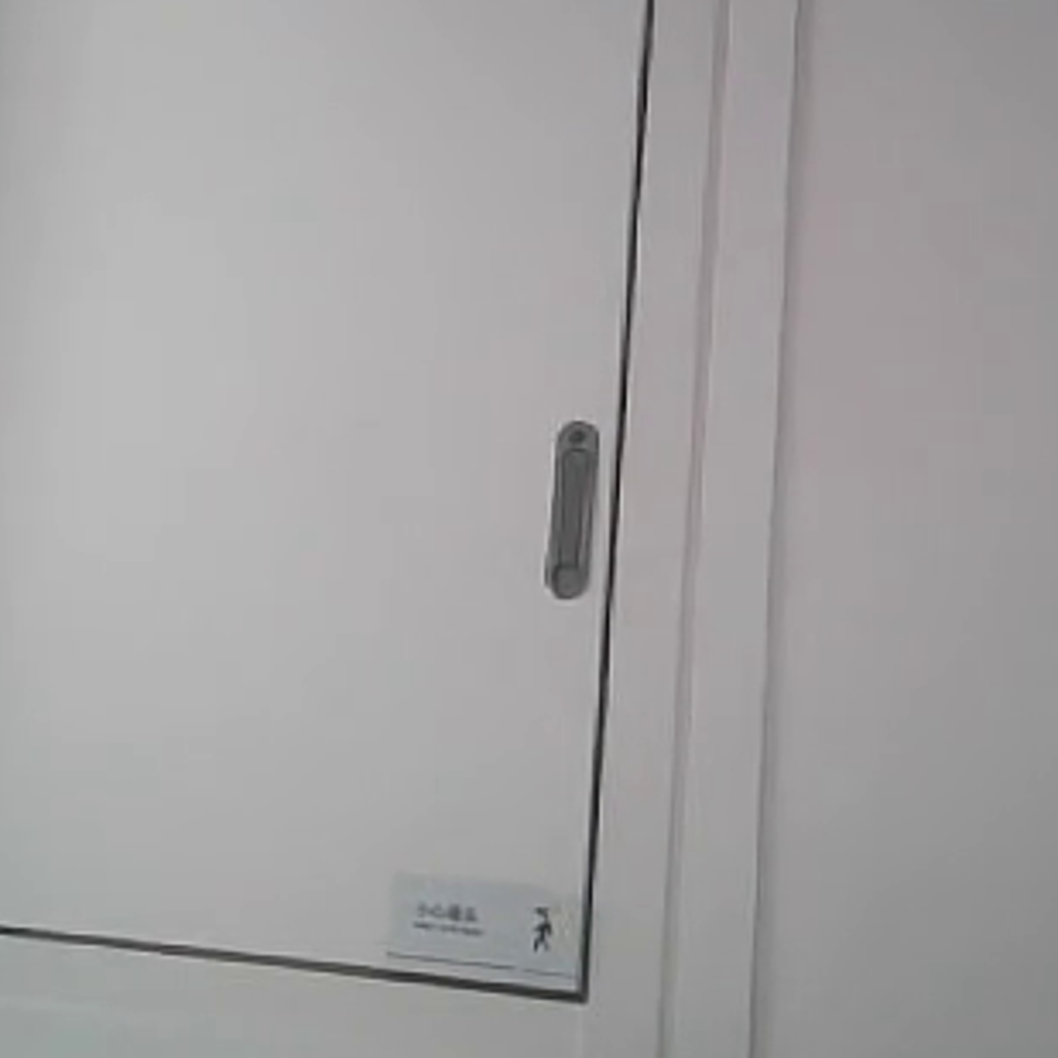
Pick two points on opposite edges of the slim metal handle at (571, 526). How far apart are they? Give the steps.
True size ≈ 14.1 cm
Opposite edges: (566, 598), (579, 424)
Apparent size = √((579 − 566)² + (598 − 424)²) = 174 px
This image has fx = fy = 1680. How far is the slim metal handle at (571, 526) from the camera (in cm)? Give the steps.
Depth = focal length × true size / apparent size = 1680 × 14.1 / 174 = 136.1 cm
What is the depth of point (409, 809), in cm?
130.1
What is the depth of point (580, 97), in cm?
144.0
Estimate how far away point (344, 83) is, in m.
1.491
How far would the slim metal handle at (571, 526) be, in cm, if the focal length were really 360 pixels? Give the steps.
Depth = focal length × true size / apparent size = 360 × 14.1 / 174 = 29.2 cm
